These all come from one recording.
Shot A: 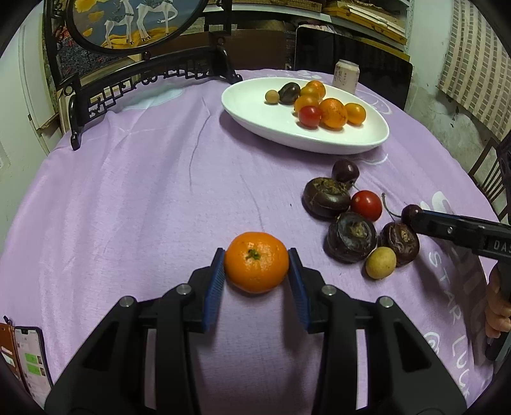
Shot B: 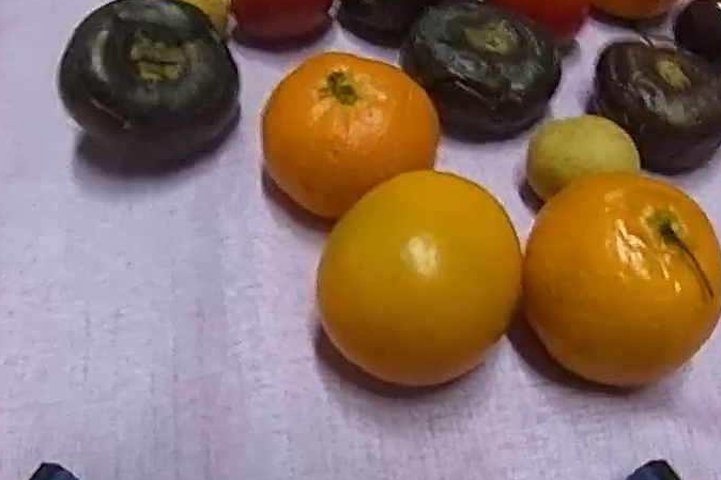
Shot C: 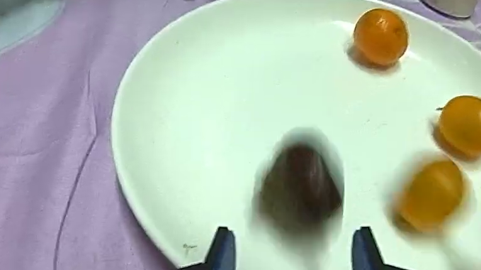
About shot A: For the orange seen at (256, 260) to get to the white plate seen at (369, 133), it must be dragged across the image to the right.
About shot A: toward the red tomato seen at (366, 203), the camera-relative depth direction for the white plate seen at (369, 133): closer
